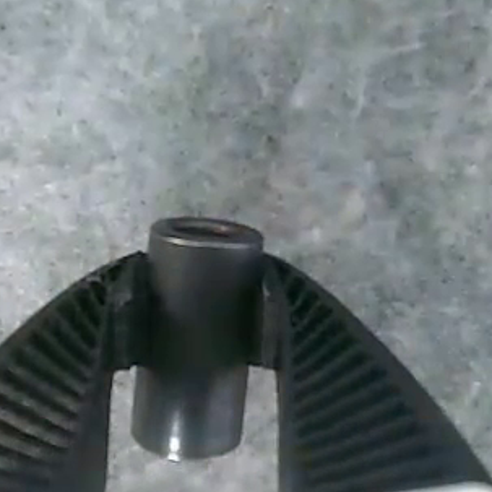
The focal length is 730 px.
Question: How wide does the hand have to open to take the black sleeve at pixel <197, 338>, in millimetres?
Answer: 18 mm

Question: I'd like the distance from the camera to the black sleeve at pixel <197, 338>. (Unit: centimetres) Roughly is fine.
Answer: Roughly 12 cm from the viewpoint.

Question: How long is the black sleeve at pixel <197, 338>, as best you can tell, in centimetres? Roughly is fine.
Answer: close to 4 cm

